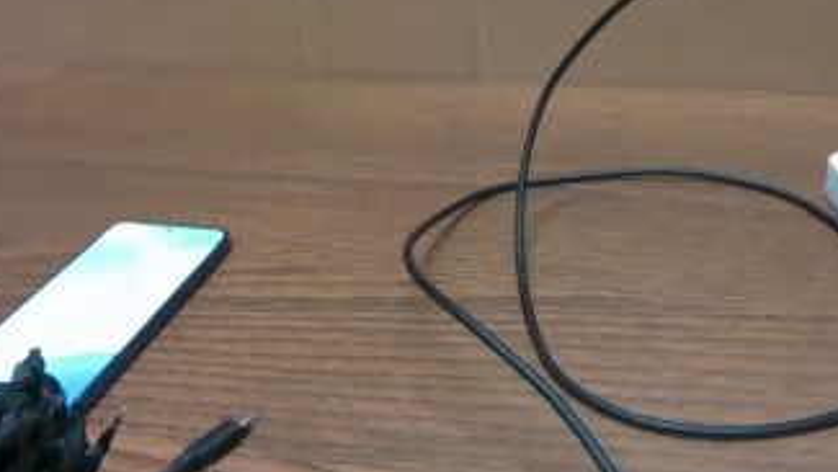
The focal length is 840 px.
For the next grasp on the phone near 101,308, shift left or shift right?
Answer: Left
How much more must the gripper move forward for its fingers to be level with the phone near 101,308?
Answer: ~25.5 cm
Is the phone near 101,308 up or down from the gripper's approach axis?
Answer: Down
